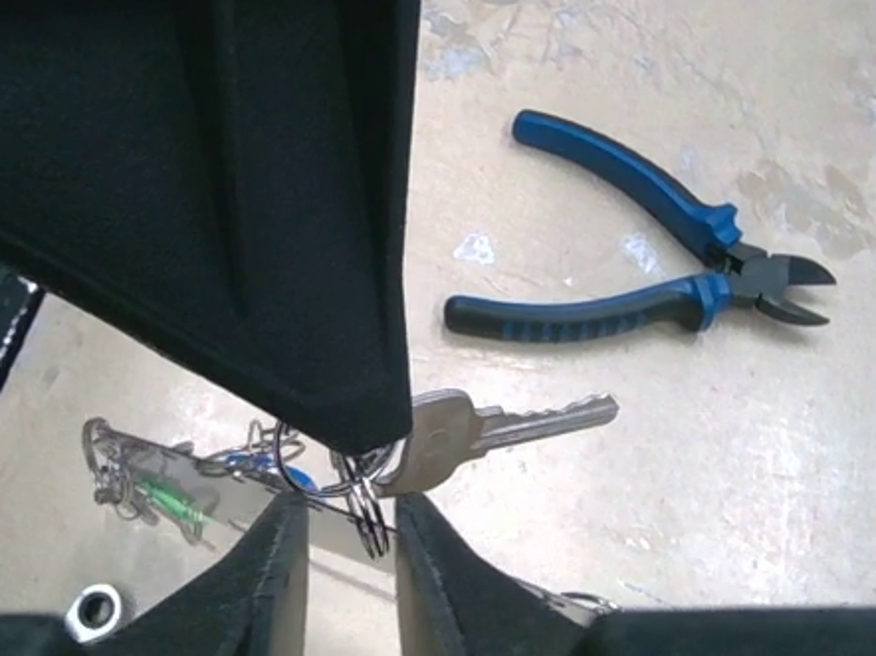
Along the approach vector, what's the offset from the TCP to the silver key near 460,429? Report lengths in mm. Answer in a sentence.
The axial distance from the jaws to the silver key near 460,429 is 6mm.

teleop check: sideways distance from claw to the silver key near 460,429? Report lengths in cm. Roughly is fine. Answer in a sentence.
Taken left-right from the claw, the silver key near 460,429 is located 2cm to the right.

